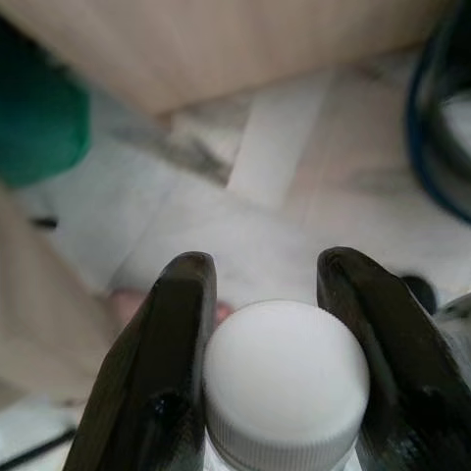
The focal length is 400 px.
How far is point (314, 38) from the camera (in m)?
0.54
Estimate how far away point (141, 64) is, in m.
0.53
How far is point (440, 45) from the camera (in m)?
0.37
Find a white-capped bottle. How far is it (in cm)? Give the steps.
Position in the image: (286, 378)
Endpoints: (204, 385), (369, 385)
Size in the image = 369 - 204 = 165 px
Physical size ≈ 2.6 cm
Distance from the camera = focal length · physical size / size in the image = 400 · 2.6 / 165 = 6.3 cm
